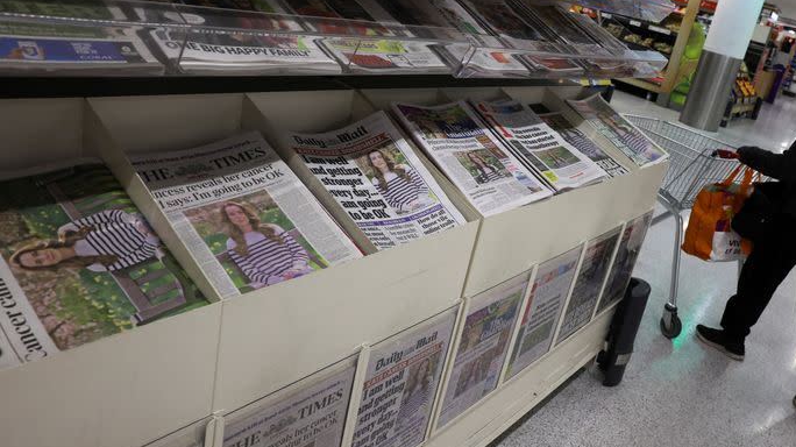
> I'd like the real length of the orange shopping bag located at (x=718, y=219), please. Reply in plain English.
That's around 0.44 m.
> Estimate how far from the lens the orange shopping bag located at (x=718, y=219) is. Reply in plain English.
About 3.28 m.
